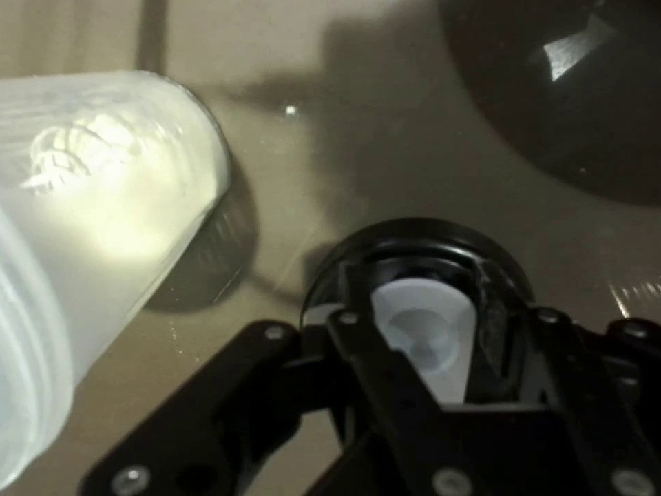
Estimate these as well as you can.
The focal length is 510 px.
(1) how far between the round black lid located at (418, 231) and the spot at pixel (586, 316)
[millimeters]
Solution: 91
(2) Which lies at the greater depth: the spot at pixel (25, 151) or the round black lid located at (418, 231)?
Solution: round black lid located at (418, 231)
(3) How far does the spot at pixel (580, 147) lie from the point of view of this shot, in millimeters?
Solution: 182
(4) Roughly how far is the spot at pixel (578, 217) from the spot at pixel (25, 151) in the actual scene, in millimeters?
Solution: 181
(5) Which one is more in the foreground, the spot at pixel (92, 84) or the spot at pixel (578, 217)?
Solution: spot at pixel (92, 84)
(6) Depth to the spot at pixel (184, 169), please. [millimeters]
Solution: 168
